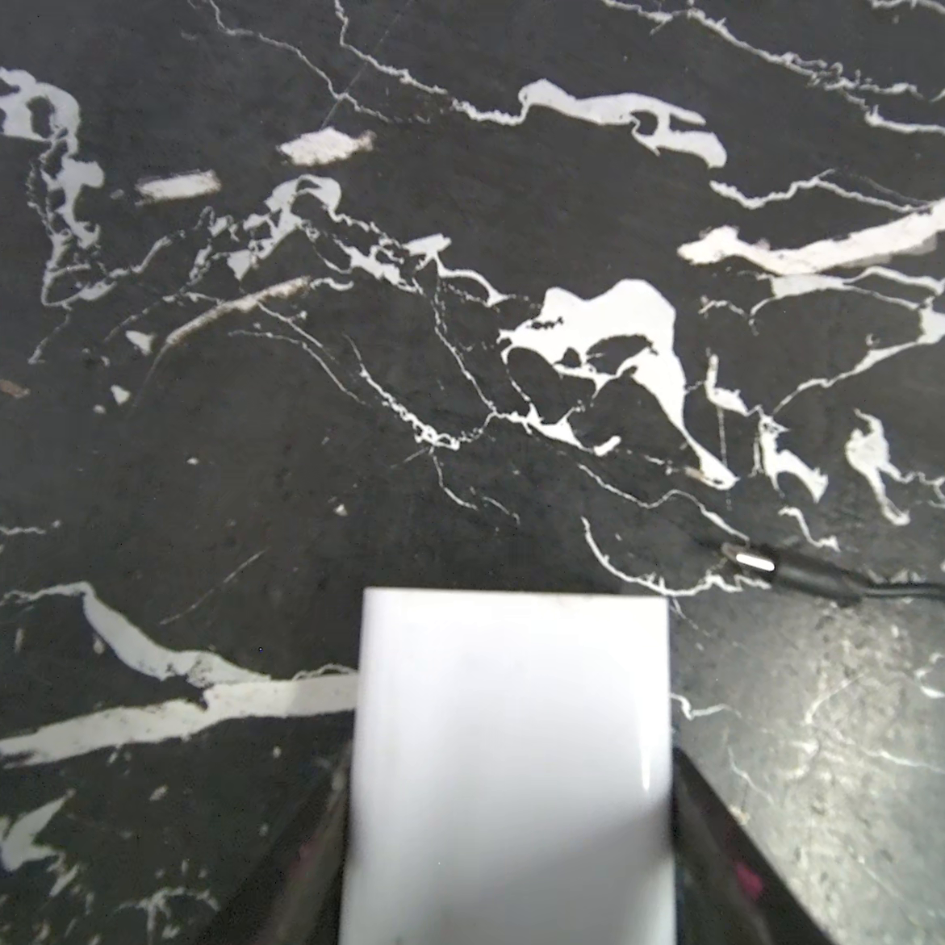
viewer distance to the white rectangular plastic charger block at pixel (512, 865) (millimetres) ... 69
